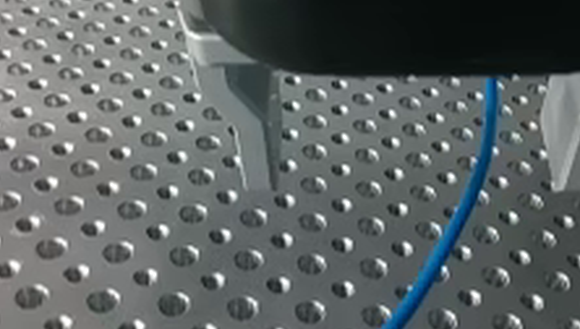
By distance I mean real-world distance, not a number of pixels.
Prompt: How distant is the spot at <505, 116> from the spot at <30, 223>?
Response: approx 19.2 centimeters

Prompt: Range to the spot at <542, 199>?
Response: It's about 28.7 centimeters away.

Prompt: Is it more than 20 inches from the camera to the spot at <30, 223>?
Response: No

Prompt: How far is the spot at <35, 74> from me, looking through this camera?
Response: The spot at <35, 74> sits about 33.0 centimeters away.

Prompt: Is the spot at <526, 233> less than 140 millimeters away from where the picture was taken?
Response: No

